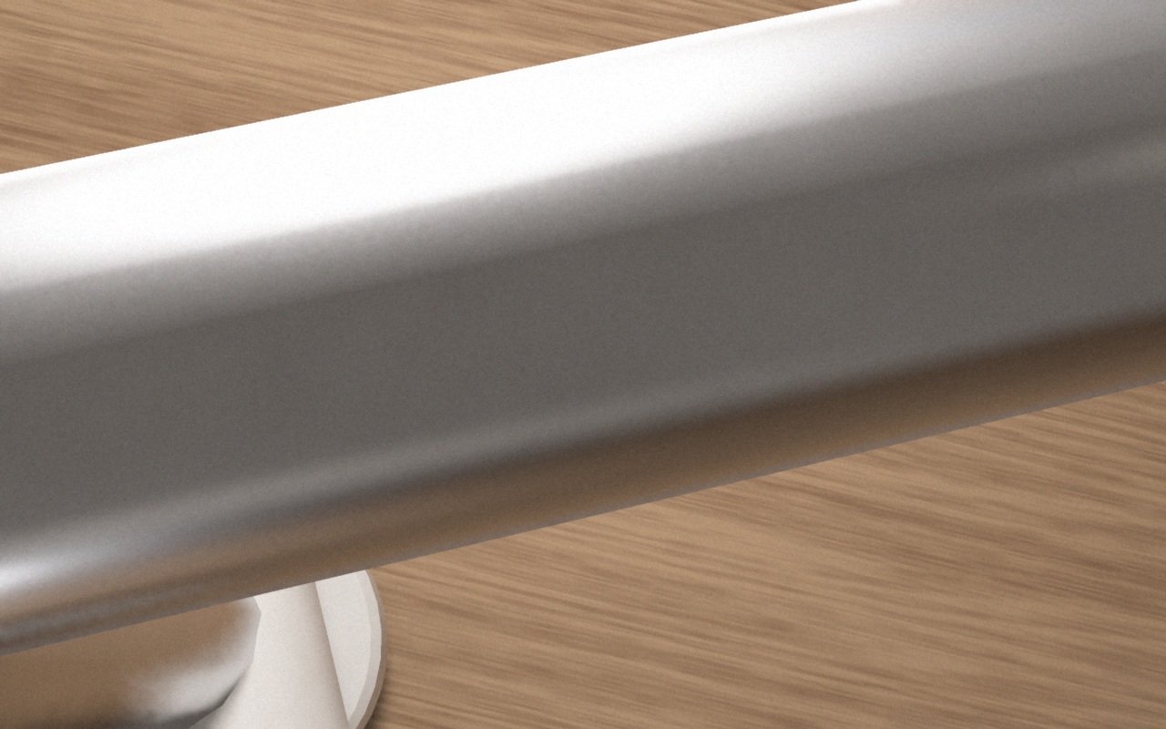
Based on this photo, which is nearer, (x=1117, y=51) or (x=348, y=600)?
(x=1117, y=51)

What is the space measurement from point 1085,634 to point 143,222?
61.6 centimetres

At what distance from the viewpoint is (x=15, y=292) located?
283 millimetres

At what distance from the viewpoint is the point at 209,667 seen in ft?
2.083

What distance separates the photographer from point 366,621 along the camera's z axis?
30.83 inches

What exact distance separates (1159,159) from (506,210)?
106 millimetres

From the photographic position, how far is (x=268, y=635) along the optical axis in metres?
0.685

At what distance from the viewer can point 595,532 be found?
826 millimetres

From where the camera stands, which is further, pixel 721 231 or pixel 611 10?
pixel 611 10

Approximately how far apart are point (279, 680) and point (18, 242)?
1.365 ft

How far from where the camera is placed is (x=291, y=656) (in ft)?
2.264

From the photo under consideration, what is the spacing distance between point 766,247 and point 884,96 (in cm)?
3.3

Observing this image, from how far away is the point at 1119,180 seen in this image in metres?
0.303

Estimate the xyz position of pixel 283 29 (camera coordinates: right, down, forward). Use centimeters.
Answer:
(-14.0, -15.6, 87.3)

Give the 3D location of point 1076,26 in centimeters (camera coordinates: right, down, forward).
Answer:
(8.2, -5.6, 31.2)

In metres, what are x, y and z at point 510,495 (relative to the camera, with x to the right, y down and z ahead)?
(-0.012, 0.021, 0.303)

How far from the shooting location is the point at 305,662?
2.279 feet

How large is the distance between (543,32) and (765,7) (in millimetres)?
105

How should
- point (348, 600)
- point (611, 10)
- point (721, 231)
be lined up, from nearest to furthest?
point (721, 231) < point (348, 600) < point (611, 10)

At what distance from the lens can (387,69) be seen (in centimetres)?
86.9

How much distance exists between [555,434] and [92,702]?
303 mm

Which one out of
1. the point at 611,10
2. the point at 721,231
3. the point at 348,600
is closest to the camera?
the point at 721,231

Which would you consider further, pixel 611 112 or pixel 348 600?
pixel 348 600
